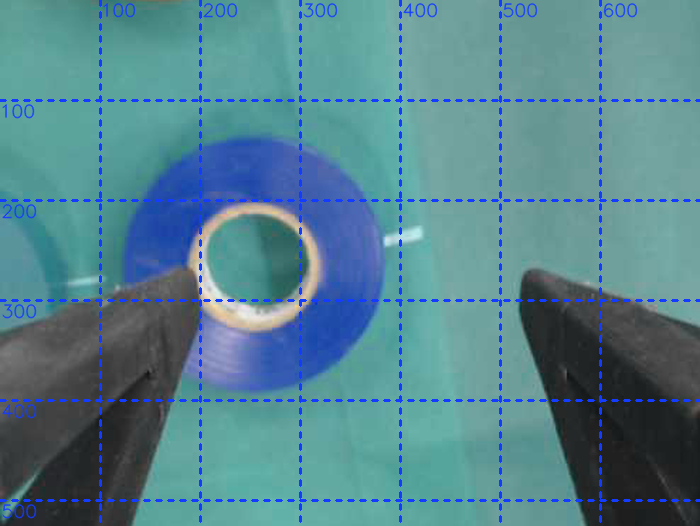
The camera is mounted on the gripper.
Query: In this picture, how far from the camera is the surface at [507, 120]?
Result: Approx. 283 millimetres.
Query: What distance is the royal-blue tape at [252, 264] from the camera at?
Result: Approx. 281 millimetres.
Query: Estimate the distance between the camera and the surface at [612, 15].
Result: Approx. 280 millimetres.
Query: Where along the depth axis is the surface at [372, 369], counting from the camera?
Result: Approx. 289 millimetres.
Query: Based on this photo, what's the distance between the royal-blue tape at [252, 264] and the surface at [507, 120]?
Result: Approx. 92 millimetres.
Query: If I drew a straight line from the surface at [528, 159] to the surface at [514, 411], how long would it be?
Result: Approx. 83 millimetres.
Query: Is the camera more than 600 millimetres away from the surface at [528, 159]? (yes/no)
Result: No.
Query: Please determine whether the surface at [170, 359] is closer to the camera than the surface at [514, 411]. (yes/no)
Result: Yes.
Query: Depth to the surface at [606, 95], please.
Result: Approx. 284 millimetres.
